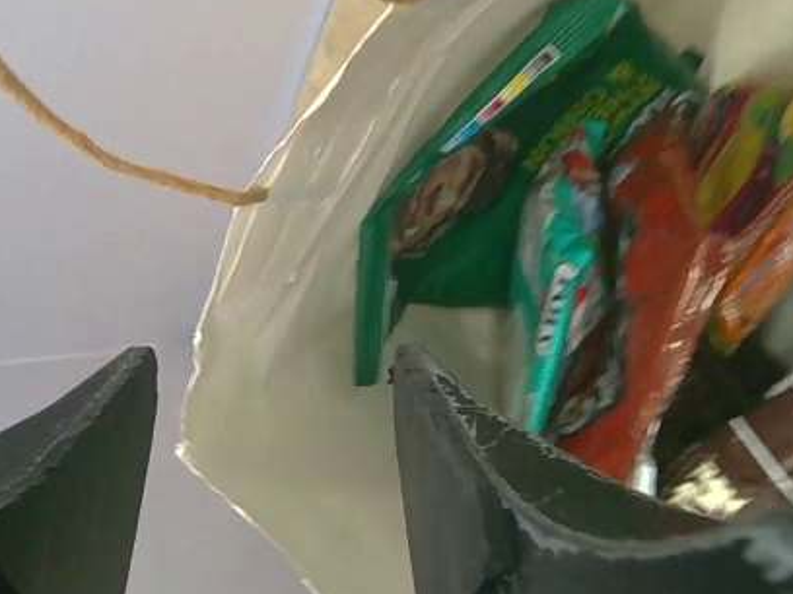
Q1. Please report the distance between the fingertips and the green packet near (500, 171). Answer in m.
A1. Looks like 0.263 m.

Q2. State the distance between the gripper fingertips and the red packet near (655, 288). Answer in m.
A2. 0.161 m from the fingertips.

